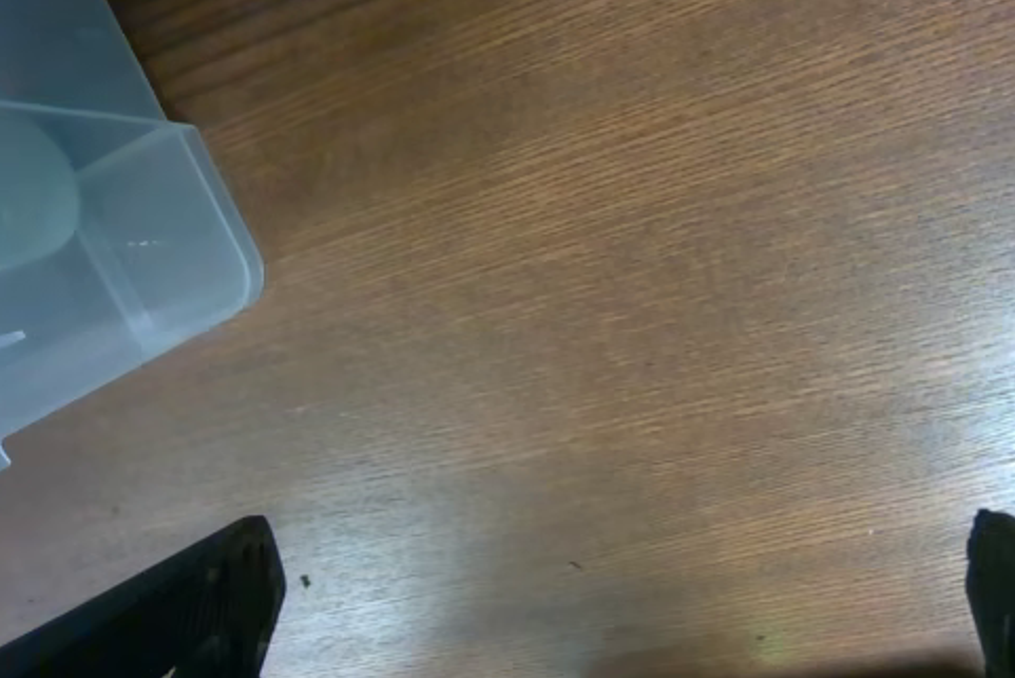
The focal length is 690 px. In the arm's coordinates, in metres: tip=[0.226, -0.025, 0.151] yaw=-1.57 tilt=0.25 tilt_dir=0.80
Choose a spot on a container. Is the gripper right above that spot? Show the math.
Container: at (100, 262)
Spot straight below the gripper: (690, 291)
Error right in the image ≈ -0.252 m
Error up in the image ≈ -0.001 m
Image right, in the arm's axes = (cos(yaw), sin(yaw)) = (cos(-1.57), sin(-1.57)) = (0.001, -1.000)
Image up, in the arm's axes = (-sin(yaw), cos(yaw)) = (1.000, 0.001)
Move = error right * image right + error up * image up = -0.252 * (0.001, -1.000) + (-0.001) * (1.000, 0.001) = (-0.001, 0.252) m
Goal = tip + move = (0.226, -0.025) + (-0.001, 0.252) = (0.225, 0.227) m
Distance to move = sqrt((-0.001)^2 + 0.252^2) = 0.252 m
Lined up (within 0.02 m)? 0.252 >= 0.02, so no
